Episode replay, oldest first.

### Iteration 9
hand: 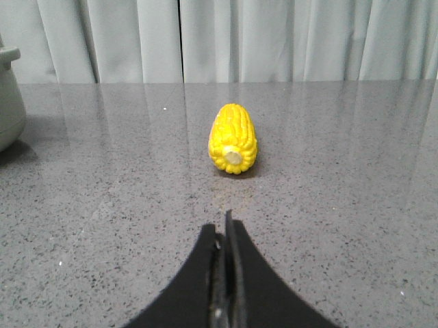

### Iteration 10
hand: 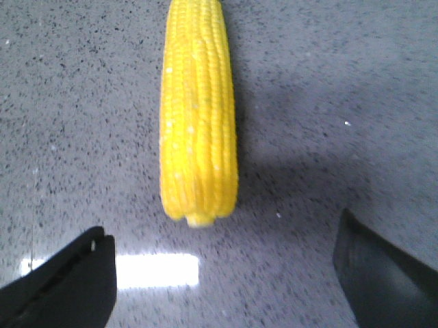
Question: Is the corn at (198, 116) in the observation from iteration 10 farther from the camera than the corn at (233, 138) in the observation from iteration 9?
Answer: no

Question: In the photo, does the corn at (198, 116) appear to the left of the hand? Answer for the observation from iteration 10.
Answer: yes

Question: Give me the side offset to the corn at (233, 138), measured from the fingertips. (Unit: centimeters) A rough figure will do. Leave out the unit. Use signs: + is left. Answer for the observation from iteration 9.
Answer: -1

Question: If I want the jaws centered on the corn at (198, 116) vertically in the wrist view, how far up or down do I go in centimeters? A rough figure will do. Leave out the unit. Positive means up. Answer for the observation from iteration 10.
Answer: 2

